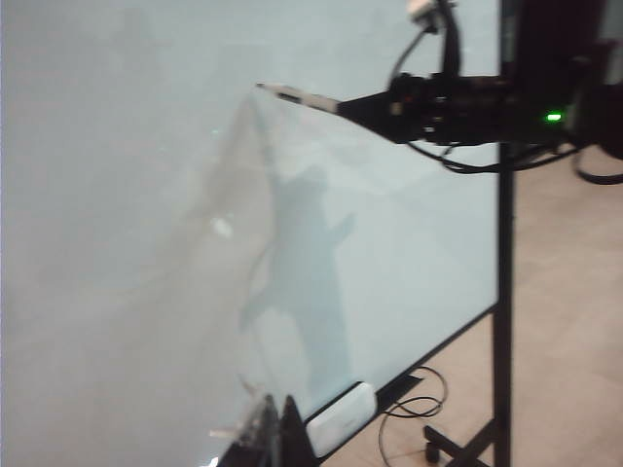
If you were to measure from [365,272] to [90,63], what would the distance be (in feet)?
1.48

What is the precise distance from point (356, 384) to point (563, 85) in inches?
21.29

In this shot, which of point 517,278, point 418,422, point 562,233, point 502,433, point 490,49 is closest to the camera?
point 490,49

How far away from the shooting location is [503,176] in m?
0.84

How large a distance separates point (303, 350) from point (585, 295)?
6.158 feet

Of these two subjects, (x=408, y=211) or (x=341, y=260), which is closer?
(x=341, y=260)

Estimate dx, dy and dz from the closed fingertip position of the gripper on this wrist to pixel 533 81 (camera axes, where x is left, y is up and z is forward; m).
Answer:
(-0.172, 0.155, 0.244)

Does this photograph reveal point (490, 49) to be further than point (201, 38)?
Yes

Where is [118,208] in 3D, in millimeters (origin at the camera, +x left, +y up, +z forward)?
(202, 26, 445)

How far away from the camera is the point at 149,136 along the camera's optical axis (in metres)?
0.45

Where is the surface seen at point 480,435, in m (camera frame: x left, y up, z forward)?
(-0.386, -0.484, 1.069)

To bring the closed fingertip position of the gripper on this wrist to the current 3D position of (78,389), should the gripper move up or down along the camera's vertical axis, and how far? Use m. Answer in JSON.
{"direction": "down", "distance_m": 0.123}

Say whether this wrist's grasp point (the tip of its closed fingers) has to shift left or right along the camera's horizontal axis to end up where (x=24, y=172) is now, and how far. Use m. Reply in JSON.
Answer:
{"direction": "left", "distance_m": 0.250}

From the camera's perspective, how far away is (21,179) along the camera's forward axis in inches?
15.34

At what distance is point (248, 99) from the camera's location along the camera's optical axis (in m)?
0.50

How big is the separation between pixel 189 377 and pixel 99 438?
0.11 metres

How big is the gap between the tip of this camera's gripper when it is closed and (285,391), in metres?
0.57

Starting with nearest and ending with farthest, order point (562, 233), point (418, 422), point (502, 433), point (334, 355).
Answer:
point (334, 355) < point (502, 433) < point (418, 422) < point (562, 233)

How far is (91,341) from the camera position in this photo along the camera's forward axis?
0.46 metres

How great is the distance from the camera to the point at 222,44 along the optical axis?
1.546 ft

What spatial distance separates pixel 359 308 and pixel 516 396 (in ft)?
3.88

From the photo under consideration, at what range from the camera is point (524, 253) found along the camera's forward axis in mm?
2501

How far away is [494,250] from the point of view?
897mm

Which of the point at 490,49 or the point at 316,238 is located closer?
the point at 316,238

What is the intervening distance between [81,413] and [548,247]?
256.0cm

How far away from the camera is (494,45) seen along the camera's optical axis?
0.74 m

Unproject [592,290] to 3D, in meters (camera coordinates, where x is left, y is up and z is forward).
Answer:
(-1.270, -0.260, 2.071)
